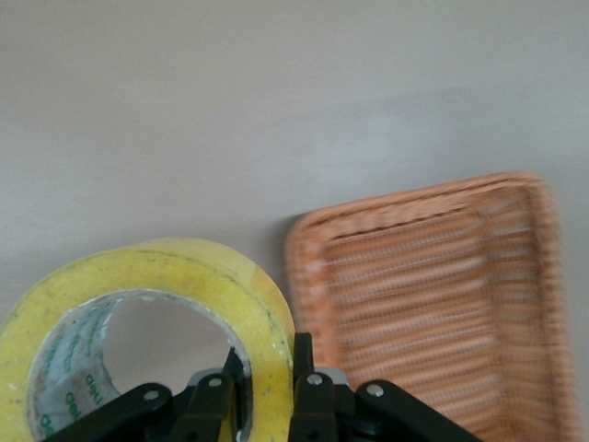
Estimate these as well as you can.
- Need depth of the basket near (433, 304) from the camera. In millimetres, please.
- I'd estimate 367 mm.
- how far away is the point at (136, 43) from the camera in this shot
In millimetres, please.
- Maybe 319 mm.
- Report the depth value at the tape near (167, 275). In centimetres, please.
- Its depth is about 11.8 cm.
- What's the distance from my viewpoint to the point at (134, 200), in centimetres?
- Roughly 32.5 cm from the viewpoint.
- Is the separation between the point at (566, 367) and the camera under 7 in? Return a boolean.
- False
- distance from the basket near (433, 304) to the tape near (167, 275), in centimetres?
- About 31.8 cm apart.
